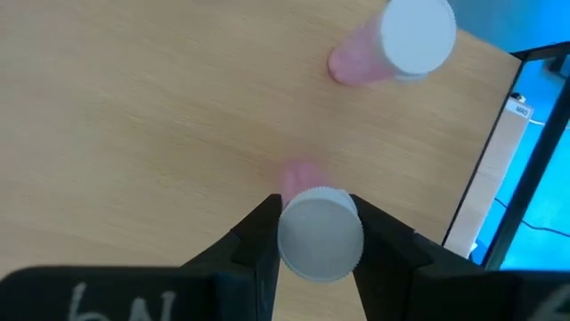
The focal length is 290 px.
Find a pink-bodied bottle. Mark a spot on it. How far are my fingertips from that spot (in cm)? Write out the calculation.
Where the fingertips would meet: pixel (311, 208), depth ≈ 10.9 cm
Pink-bodied bottle: pixel (320, 234), depth ≈ 8.3 cm
Forward = object depth - fingertip depth = 8.3 - 10.9 = -2.6 cm
Right of the fingertips ≈ 0.0 cm
Down from the fingertips ≈ 0.3 cm
Straight-line distance = √(forward² + right² + down²) = √((-2.6)² + 0.0² + 0.3²) = 2.6 cm
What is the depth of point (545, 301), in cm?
3.5
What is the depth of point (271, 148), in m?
0.150
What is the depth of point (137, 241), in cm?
14.6
